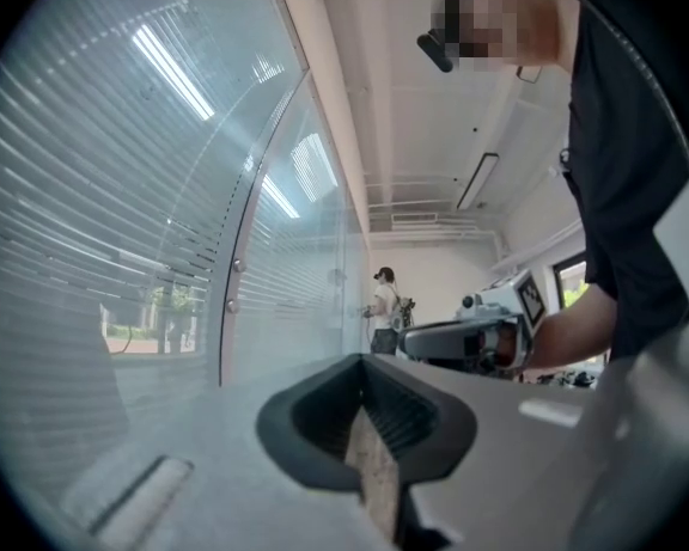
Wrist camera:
Question: how far away is pixel x=376, y=251 from the camera in this shot
[meters]
Answer: Approx. 3.7 metres.

Question: Looking at this photo, would you say pixel x=233, y=258 is nearer to the camera than pixel x=497, y=213?
Answer: Yes.

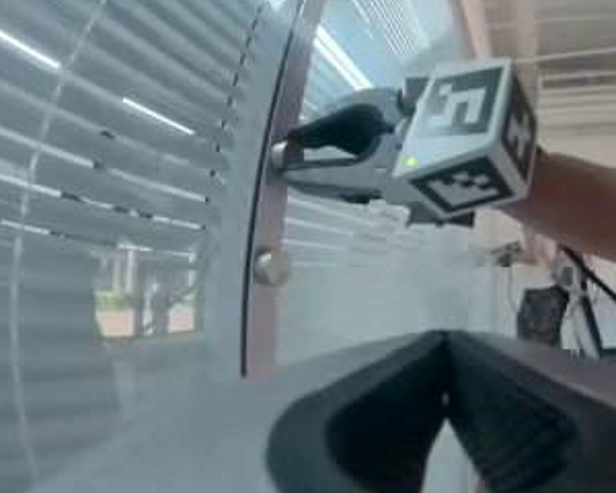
Question: how far away is pixel x=586, y=29 from the camera in this shot
[meters]
Answer: Approx. 1.6 metres.

Question: Looking at this photo, would you say pixel x=547, y=62 is nearer to the camera than pixel x=214, y=153?
Answer: No.

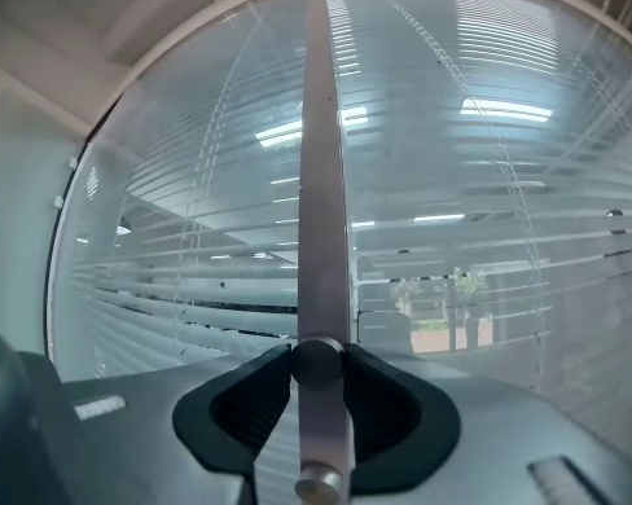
Question: how far away is pixel x=312, y=394 from the camera in this shot
[meters]
Answer: Approx. 0.1 metres.

Question: Looking at this photo, would you say pixel x=336, y=361 is nearer to the camera than pixel x=255, y=381?
Answer: No.

